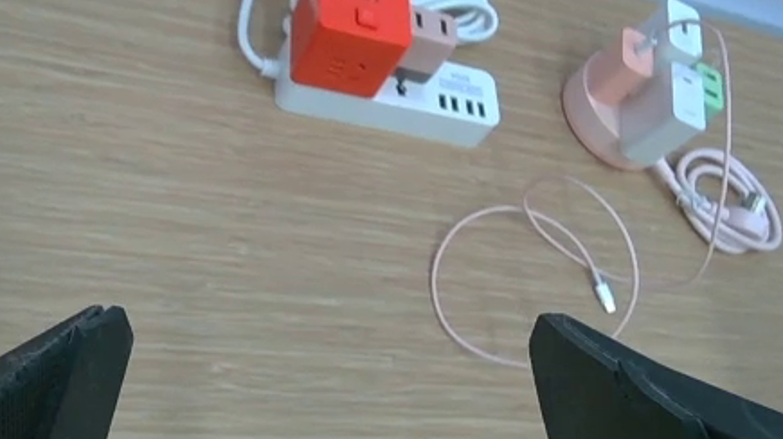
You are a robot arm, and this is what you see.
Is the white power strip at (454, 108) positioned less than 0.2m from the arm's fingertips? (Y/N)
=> N
